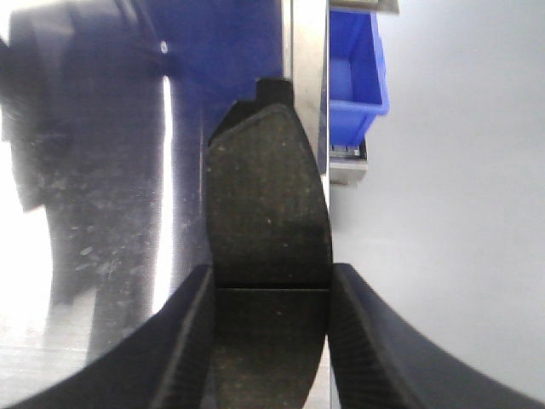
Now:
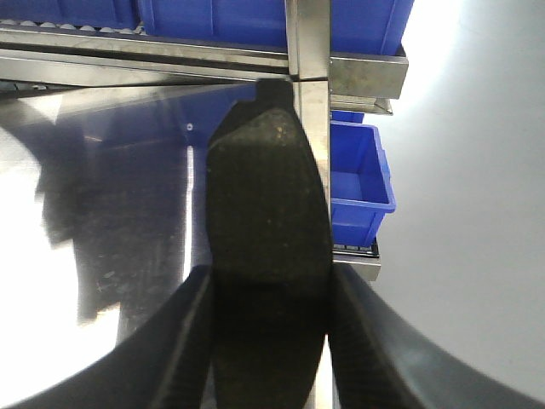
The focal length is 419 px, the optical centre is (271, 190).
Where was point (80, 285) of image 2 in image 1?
[55, 264]
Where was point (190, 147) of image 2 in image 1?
[166, 79]
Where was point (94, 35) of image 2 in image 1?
out of view
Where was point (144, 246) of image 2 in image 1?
[122, 216]
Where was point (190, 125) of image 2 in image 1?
[164, 45]
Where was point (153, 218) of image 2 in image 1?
[129, 179]
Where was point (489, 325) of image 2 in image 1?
[464, 218]
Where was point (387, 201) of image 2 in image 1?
[379, 101]
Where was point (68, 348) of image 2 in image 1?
[51, 340]
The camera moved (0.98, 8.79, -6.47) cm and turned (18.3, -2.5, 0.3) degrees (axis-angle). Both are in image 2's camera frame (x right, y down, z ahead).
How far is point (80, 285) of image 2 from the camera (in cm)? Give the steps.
Match in image 1: (55, 264)
Lens distortion: small
With the camera's turn undone = (55, 264) rotated by (-18.3, 2.5, -0.3) degrees = (55, 413)
Parallax in y = 413 - 285 = 128 px
Pixels from centre = 413 - 190 = 223 px
Depth = (focal length * move down - pixels from centre * move ahead) / parallax = (419 * 8.79 - 223 * (-6.47)) / 128 = (3683.01 - (-1442.81)) / 128 = 5125.82 / 128 = 40.0 cm
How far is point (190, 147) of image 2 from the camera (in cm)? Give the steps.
Match in image 1: (166, 79)
Lens distortion: small
With the camera's turn undone = (166, 79) rotated by (-18.3, 2.5, -0.3) degrees = (188, 216)
Parallax in y = 216 - 147 = 69 px
Pixels from centre = 216 - 190 = 26 px
Depth = (focal length * move down - pixels from centre * move ahead) / parallax = (419 * 8.79 - 26 * (-6.47)) / 69 = (3683.01 - (-168.22)) / 69 = 3851.23 / 69 = 55.8 cm
